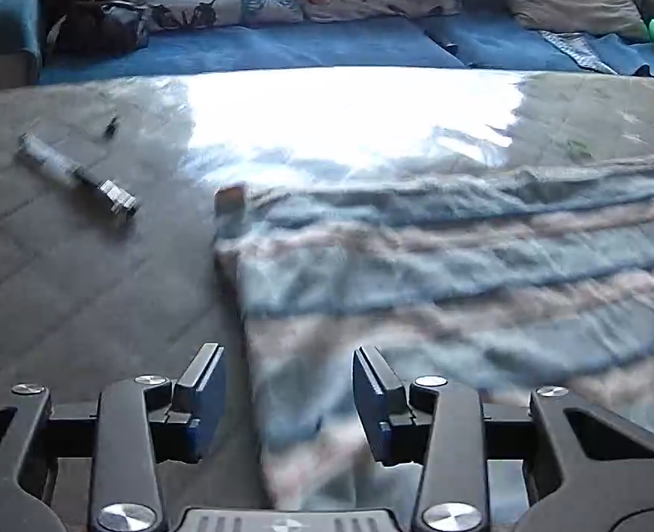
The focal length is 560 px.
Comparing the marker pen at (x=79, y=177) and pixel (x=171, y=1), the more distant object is pixel (x=171, y=1).
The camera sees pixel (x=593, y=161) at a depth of 431mm.
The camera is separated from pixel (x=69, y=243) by 314mm.
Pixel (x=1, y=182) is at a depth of 355mm.
